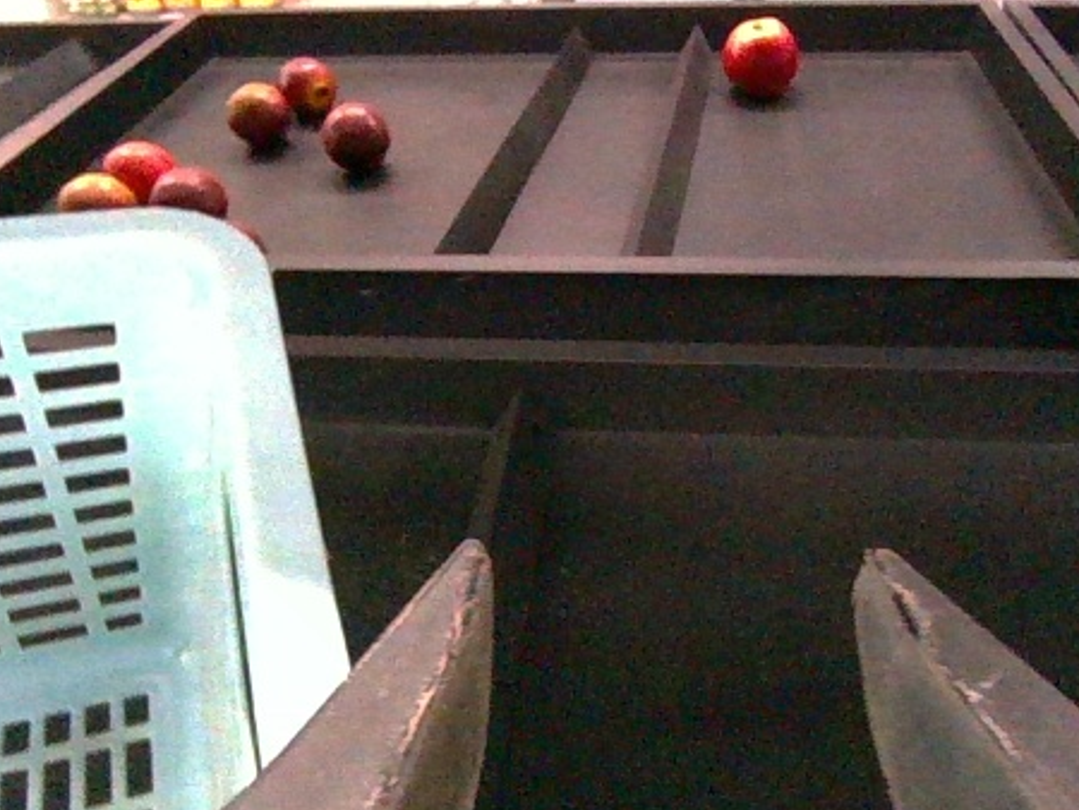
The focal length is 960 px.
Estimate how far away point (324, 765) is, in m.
0.07
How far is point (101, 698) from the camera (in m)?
0.37
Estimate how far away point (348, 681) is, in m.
0.07
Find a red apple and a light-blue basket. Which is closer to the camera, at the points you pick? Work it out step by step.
Red apple: at (763, 56), depth ≈ 113.5 cm
Light-blue basket: at (85, 619), depth ≈ 36.9 cm
Comparison: 36.9 < 113.5
Answer: light-blue basket
